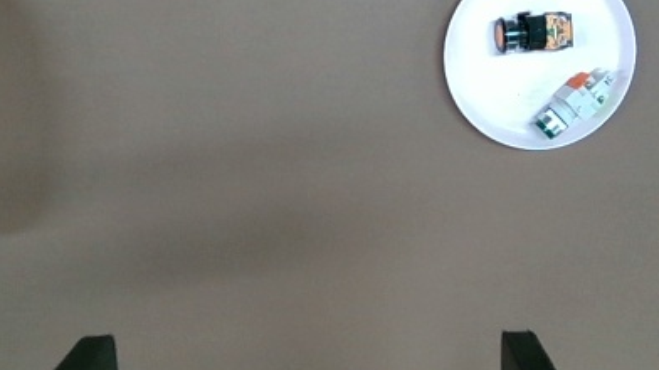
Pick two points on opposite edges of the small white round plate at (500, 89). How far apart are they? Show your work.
Physical span ≈ 18.6 cm
Edge pixels: (444, 53), (636, 53)
Apparent span = 636 - 444 = 192 px
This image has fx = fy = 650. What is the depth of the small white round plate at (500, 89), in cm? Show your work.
Distance from the camera = focal length · physical span / apparent span = 650 · 18.6 / 192 = 63.0 cm
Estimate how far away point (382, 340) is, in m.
0.68
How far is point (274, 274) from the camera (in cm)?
67.1
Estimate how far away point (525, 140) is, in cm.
63.9
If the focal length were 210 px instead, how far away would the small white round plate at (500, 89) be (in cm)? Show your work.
Distance from the camera = focal length · physical span / apparent span = 210 · 18.6 / 192 = 20.3 cm
